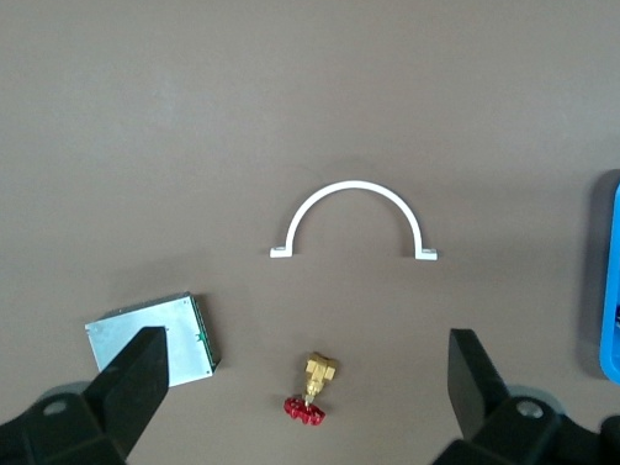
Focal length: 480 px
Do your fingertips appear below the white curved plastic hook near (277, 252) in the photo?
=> Yes.
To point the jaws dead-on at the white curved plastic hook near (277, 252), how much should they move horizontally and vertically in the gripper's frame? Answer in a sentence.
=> The alignment correction needed for the white curved plastic hook near (277, 252) in the gripper's own frame is 6.1 cm to the left and 6.5 cm down.
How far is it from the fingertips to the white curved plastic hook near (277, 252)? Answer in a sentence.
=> The straight-line distance between the gripper tips and the white curved plastic hook near (277, 252) is 40.7 cm.
